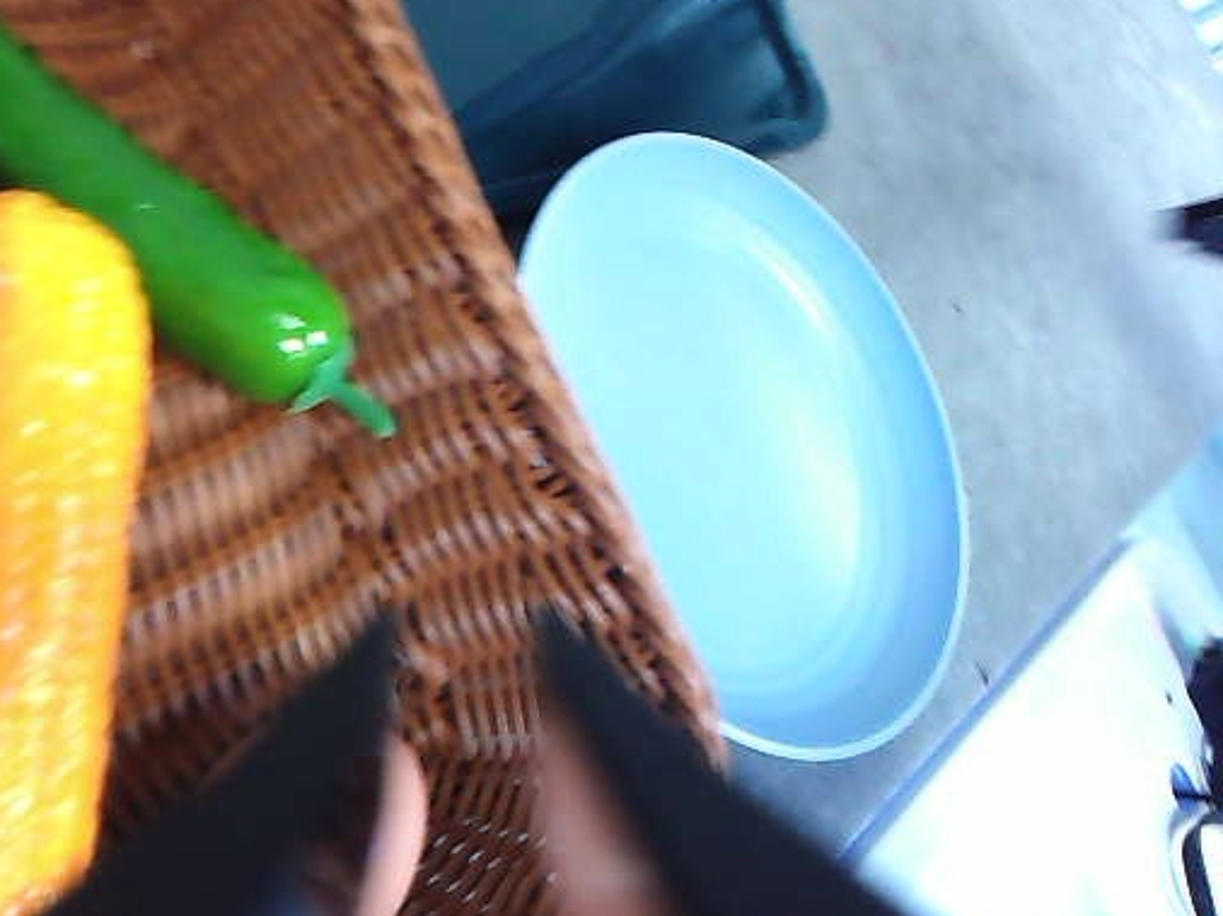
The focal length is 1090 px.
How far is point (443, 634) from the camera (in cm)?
26.5
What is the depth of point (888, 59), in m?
0.533
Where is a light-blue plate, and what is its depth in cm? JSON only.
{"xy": [743, 363], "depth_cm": 38.7}
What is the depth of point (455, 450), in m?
0.255
